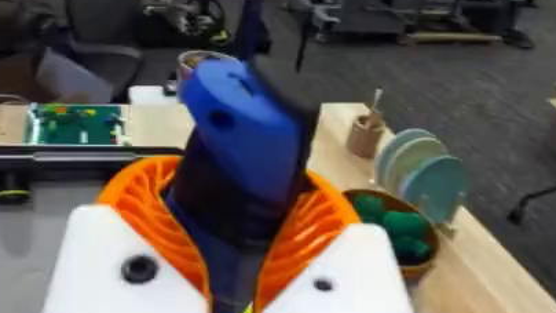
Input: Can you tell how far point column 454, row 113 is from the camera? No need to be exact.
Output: 132in or so.
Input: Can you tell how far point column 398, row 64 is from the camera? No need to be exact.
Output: 155in or so.
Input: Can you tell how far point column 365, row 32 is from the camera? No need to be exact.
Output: 164in or so.
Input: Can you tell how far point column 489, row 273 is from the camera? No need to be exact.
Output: 29in or so.
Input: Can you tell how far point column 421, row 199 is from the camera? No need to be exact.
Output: 29in or so.
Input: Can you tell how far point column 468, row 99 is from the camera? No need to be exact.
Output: 141in or so.
